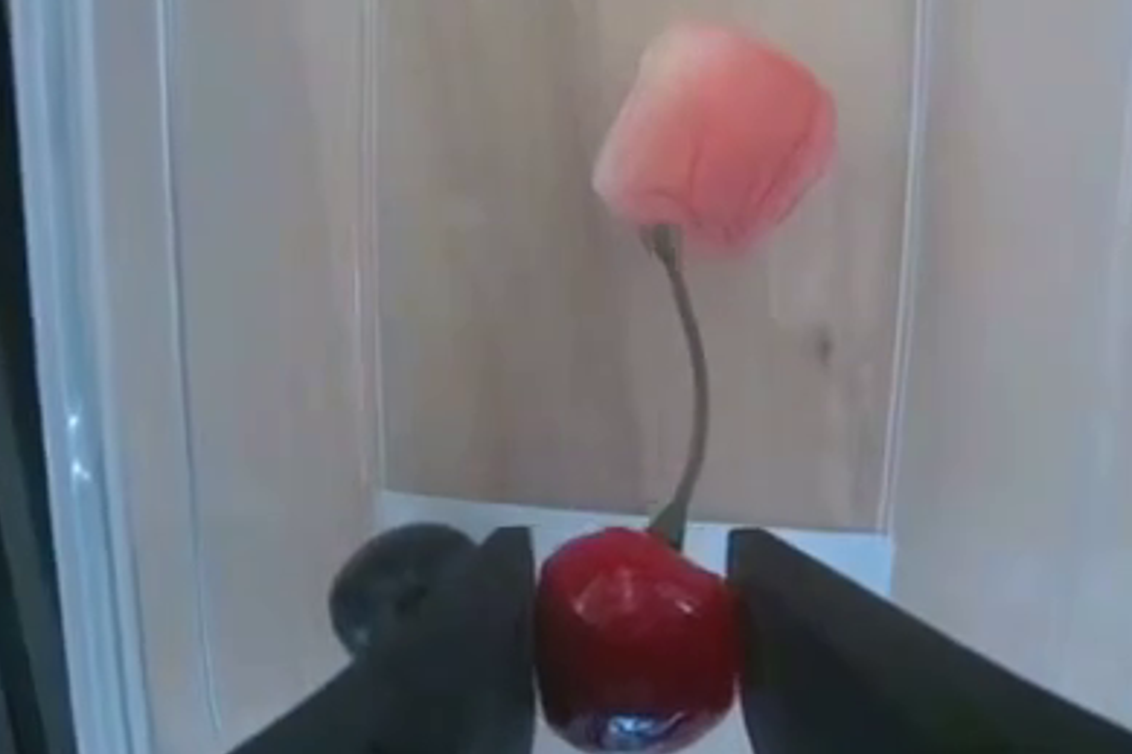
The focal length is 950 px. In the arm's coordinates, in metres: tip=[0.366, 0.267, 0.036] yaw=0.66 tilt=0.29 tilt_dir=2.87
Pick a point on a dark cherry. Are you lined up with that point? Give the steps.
Dark cherry: pixel (405, 557)
Spot straight below the gripper: (644, 584)
Gap right in the image ~ -0.042 m
Gap up in the image ~ -0.010 m (measured in the arm's xy plane; from this camera angle, the point appears above the landing spot)
Image right, in the arm's axes = (cos(yaw), sin(yaw)) = (cos(0.66), sin(0.66)) = (0.790, 0.613)
Image up, in the arm's axes = (-sin(yaw), cos(yaw)) = (-0.613, 0.790)
Move = gap right * image right + gap up * image up = -0.042 * (0.790, 0.613) + (-0.010) * (-0.613, 0.790) = (-0.027, -0.034) m
Target = tip + move = (0.366, 0.267) + (-0.027, -0.034) = (0.339, 0.233) m
Distance to move = sqrt((-0.027)**2 + (-0.034)**2) = 0.043 m
Lined up (within 0.02 m)? 0.043 >= 0.02, so no
